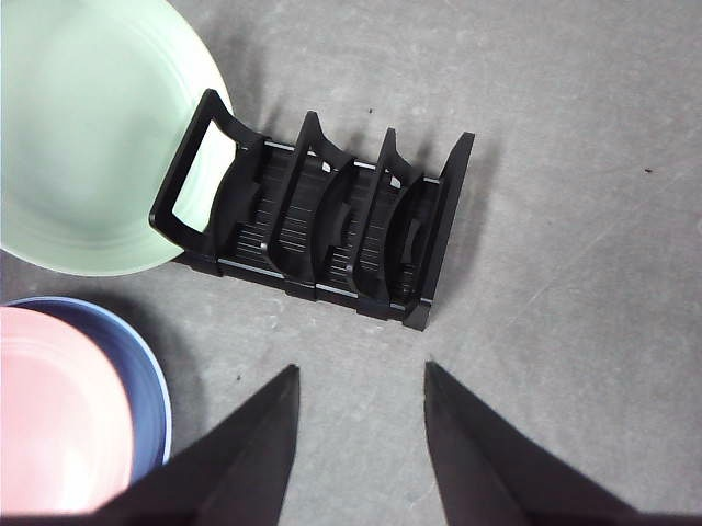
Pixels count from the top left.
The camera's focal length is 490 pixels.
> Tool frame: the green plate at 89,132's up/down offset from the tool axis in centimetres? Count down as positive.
-3.2
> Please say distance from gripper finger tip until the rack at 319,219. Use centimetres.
24.5
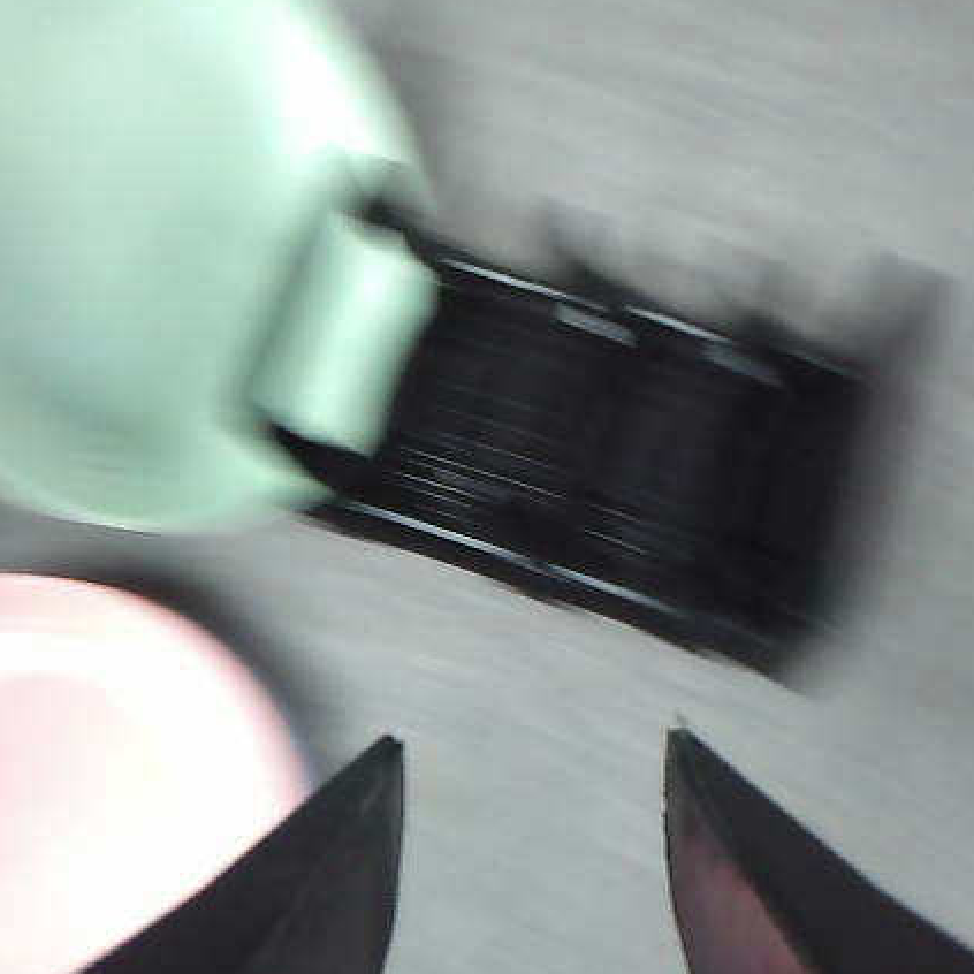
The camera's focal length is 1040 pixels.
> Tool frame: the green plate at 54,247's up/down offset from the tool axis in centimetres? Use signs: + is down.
-3.3
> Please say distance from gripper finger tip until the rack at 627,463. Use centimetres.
25.1
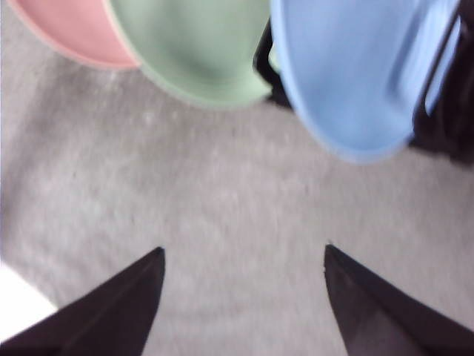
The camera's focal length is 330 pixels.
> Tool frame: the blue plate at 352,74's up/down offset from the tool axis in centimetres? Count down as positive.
-5.3
